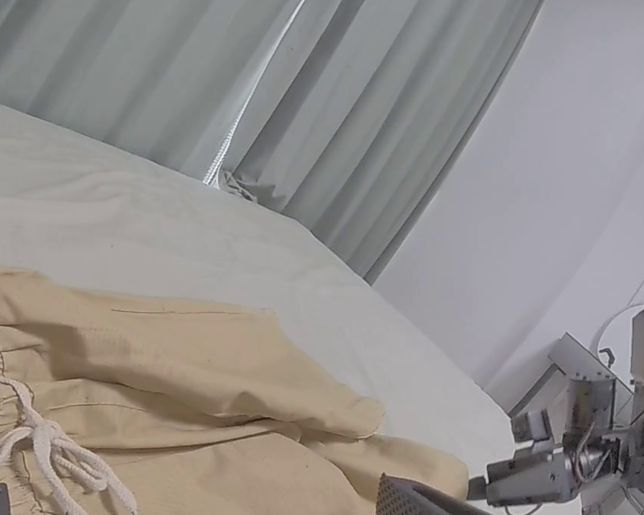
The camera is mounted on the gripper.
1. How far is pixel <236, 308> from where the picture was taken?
about 0.539 m
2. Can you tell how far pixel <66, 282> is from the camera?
about 0.335 m
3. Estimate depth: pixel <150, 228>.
about 0.612 m
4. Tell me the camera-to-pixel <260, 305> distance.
about 0.619 m
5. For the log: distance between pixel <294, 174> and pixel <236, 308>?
about 1.183 m
